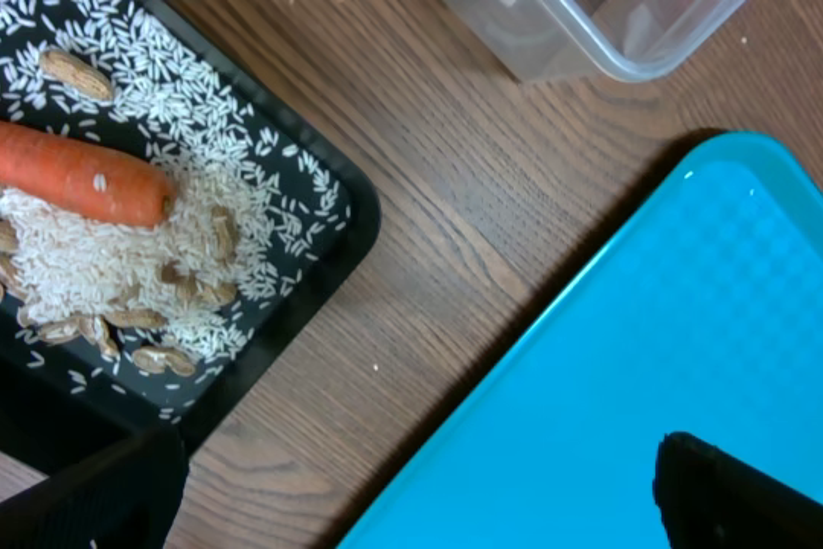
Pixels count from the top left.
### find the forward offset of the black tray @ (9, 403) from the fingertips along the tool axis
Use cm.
Looks like 10.3 cm.

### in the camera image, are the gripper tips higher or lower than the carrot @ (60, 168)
In the camera image, the gripper tips appear lower than the carrot @ (60, 168).

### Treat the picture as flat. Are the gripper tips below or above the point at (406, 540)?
The gripper tips appear above the point at (406, 540) in the picture.

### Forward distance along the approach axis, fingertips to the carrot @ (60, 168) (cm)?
12.3 cm forward.

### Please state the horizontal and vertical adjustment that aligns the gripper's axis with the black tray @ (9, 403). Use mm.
You'd move 187 mm left and 77 mm down.

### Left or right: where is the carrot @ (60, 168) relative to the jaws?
Left, judging by the image.

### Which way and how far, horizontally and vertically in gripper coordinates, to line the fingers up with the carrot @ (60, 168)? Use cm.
Go 14.4 cm left and 2.5 cm up.

